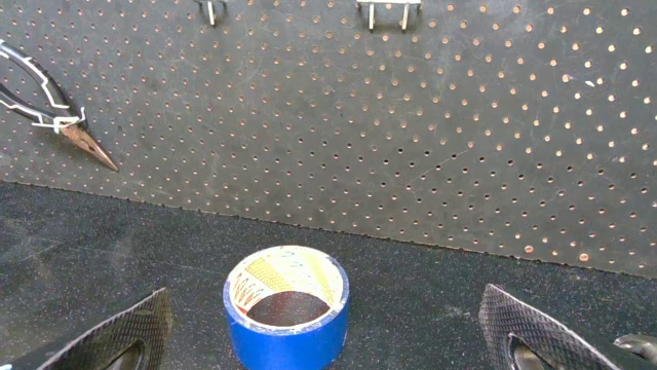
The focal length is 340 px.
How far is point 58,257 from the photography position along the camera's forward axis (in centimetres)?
34.1

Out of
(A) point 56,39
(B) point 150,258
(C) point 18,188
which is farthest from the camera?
(C) point 18,188

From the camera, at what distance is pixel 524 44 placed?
0.899 feet

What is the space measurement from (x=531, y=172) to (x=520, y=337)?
0.279 meters

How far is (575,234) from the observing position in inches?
12.83

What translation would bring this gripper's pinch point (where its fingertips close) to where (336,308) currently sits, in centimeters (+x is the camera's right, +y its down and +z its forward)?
(0.6, 5.3, 13.5)

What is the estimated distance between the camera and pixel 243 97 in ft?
1.140

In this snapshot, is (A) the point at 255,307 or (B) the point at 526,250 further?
(B) the point at 526,250

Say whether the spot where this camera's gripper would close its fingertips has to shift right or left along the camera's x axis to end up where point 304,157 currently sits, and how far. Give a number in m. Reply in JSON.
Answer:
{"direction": "left", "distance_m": 0.024}

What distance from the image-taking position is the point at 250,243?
1.203 feet

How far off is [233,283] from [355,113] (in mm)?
191

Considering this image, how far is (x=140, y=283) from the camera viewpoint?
31.3 centimetres

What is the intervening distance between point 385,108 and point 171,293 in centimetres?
26.0

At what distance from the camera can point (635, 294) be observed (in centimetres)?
30.8

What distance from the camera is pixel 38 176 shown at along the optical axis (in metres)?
0.455

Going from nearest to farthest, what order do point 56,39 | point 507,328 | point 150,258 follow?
point 507,328, point 150,258, point 56,39

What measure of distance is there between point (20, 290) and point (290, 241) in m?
0.250

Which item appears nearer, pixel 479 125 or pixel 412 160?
pixel 479 125

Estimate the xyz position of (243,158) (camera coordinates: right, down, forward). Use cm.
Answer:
(-9.3, -3.3, 37.7)

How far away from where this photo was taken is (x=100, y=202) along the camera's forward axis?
16.93 inches

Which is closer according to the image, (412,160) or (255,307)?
(255,307)

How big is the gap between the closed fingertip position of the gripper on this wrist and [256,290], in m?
0.198

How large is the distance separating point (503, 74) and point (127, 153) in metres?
0.417

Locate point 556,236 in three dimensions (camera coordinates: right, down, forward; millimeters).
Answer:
(228, 48, 331)

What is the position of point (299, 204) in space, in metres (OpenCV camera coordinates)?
(-0.031, 0.018, 0.384)

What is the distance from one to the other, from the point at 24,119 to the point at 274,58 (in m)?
0.349

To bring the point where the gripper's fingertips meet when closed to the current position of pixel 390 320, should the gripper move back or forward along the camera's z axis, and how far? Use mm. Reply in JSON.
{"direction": "forward", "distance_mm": 183}
